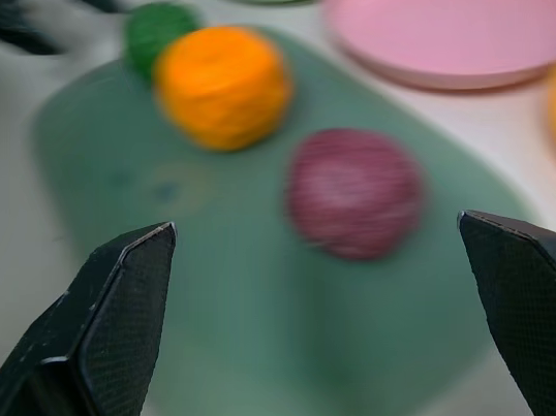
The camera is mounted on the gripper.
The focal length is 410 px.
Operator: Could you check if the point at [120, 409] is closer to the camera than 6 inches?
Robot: yes
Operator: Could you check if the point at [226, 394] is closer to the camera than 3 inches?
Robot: no
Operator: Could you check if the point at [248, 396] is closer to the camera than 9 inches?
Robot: yes
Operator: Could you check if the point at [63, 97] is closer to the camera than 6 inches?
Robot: no
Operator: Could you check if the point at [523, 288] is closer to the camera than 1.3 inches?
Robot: no
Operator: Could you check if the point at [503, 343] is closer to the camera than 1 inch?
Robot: no
